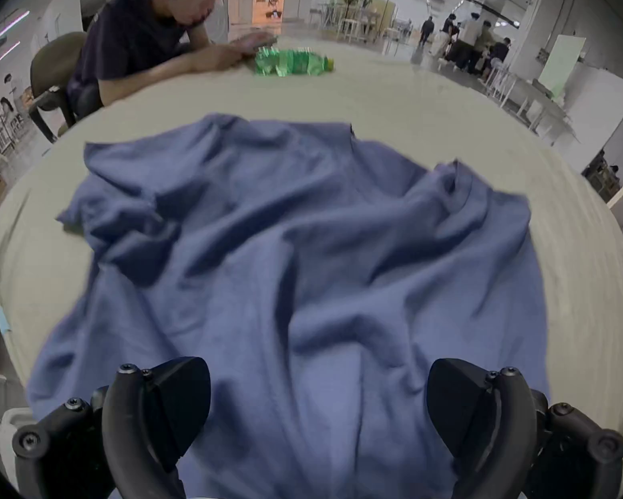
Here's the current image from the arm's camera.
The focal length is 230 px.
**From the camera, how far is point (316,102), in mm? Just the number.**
302

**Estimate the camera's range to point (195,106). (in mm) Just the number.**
284

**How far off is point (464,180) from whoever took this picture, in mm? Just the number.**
206

